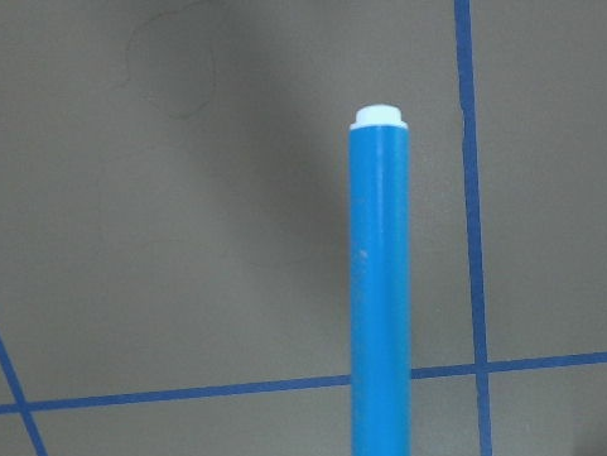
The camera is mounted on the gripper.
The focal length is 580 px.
**Question:** How long would a straight line from the spot at x=486, y=282 to the spot at x=173, y=363 be in cm?
**Answer:** ~26.7 cm

**Question:** distance camera the spot at x=87, y=358
Report lengths in cm.
**Answer:** ~50.5 cm

**Question:** Now determine: the spot at x=106, y=297 or the spot at x=518, y=39, which is farther from the camera?
**Answer:** the spot at x=106, y=297

**Question:** Where along the depth axis is the spot at x=486, y=282, counting from the camera in cm?
**Answer:** ~44.3 cm

**Question:** Estimate depth: the spot at x=173, y=363. Report lengths in cm.
**Answer:** ~49.9 cm

